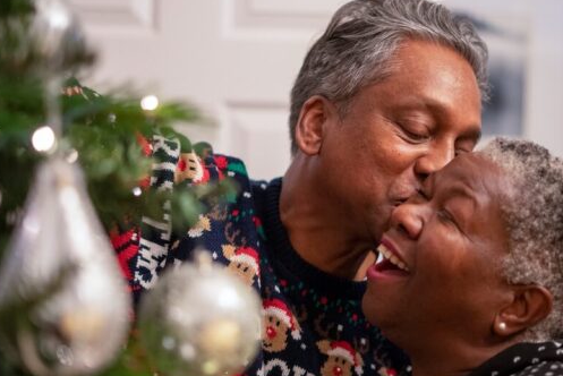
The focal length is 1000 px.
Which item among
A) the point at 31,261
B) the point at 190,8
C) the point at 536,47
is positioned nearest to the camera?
the point at 31,261

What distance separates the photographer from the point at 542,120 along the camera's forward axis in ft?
11.1

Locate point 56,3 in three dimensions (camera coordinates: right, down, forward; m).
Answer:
(-0.11, -0.09, 0.49)

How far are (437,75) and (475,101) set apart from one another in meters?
0.07

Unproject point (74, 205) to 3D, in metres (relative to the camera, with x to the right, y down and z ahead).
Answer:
(-0.09, 0.01, 0.44)

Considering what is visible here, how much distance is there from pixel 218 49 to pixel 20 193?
168cm

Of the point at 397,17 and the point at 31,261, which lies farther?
the point at 397,17

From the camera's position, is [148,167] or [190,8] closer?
[148,167]

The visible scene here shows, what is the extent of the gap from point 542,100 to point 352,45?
2110 millimetres

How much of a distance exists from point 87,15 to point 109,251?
1797mm

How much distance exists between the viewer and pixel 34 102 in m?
0.50

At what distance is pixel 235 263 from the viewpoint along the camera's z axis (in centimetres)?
135

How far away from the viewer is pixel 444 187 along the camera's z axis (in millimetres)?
1215

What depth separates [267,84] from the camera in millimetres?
2185

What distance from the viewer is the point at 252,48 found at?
218 cm

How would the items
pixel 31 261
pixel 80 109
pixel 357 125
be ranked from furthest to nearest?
pixel 357 125, pixel 80 109, pixel 31 261

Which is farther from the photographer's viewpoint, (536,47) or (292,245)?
(536,47)

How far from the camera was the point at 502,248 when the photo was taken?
3.71 feet

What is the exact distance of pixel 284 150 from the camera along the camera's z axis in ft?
7.23

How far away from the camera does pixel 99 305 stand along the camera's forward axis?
43 centimetres

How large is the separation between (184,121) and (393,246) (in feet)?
2.45

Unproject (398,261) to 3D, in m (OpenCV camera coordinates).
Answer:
(0.14, 0.09, 1.22)

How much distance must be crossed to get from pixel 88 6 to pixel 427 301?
1289mm
